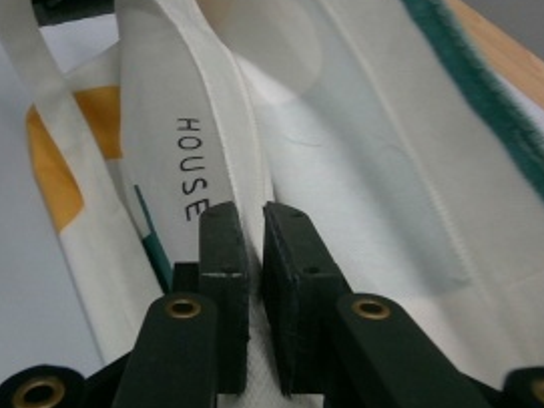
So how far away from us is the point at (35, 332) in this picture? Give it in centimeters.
Looks like 21.9 cm.

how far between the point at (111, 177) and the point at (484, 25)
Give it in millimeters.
approx 447 mm

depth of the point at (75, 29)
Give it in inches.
Roughly 14.4 in.

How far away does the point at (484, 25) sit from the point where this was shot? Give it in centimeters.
The point at (484, 25) sits about 50.5 cm away.

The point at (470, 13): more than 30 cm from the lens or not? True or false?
true

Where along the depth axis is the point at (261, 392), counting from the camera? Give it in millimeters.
The depth is 85 mm.

